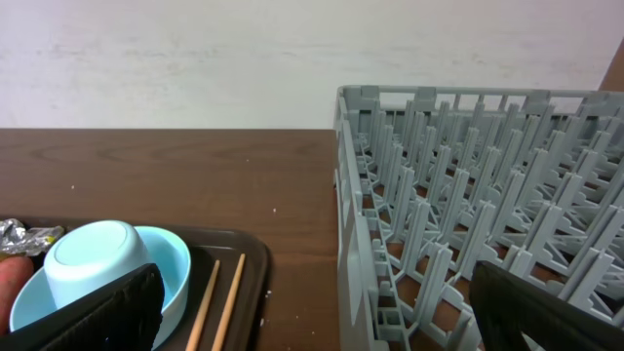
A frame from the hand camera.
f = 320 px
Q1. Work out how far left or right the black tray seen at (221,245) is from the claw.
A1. left 9.5 centimeters

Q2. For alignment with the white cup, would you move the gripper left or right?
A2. left

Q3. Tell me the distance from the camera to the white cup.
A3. 21.2 centimeters

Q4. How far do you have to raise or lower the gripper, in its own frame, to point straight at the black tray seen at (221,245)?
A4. down 13.8 centimeters

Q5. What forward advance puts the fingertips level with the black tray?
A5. 20.4 centimeters

